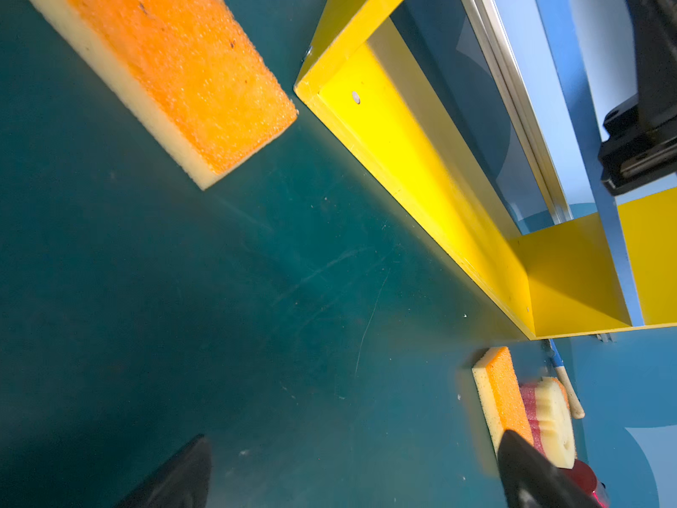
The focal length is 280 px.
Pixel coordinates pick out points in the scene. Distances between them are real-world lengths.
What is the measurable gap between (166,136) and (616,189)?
233 millimetres

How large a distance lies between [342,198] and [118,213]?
13.1cm

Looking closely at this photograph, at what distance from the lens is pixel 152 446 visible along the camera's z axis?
10.0 centimetres

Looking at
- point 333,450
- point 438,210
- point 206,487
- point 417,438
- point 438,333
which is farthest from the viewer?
point 438,210

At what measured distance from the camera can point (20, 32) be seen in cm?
11.4

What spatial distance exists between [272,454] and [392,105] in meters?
0.279

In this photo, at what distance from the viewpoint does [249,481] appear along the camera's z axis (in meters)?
0.118

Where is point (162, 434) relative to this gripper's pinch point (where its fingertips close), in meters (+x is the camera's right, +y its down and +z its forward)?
(-0.069, 0.002, 0.014)

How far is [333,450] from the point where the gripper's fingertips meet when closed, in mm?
73

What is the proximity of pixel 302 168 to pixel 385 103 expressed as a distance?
130 mm

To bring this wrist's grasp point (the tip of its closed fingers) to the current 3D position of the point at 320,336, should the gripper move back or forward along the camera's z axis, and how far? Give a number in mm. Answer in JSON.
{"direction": "forward", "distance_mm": 76}

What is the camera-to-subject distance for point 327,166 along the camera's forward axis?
8.25 inches

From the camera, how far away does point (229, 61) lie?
0.148m

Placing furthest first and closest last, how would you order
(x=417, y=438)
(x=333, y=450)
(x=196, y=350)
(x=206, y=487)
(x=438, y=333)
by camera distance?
(x=438, y=333) > (x=417, y=438) > (x=333, y=450) > (x=196, y=350) > (x=206, y=487)

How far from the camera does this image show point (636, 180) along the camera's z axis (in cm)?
15.1

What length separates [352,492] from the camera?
0.490 ft

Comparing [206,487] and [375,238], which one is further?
[375,238]

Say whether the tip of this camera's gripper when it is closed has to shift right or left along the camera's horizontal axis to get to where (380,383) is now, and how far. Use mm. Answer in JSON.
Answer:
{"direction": "right", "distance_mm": 25}

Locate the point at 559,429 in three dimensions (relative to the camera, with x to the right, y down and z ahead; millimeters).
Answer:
(284, 208, 330)

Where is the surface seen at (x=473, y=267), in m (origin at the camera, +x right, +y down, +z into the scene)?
(0.162, 0.017, 0.330)

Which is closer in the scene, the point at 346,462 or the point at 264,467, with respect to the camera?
the point at 264,467

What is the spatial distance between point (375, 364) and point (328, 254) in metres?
0.077

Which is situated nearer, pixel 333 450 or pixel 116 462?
pixel 116 462

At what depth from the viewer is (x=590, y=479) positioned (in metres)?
0.369

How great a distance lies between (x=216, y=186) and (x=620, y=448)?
948 mm

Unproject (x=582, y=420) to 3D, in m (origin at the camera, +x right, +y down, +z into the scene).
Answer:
(0.620, 0.392, 0.651)

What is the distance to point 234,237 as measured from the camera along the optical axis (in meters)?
0.146
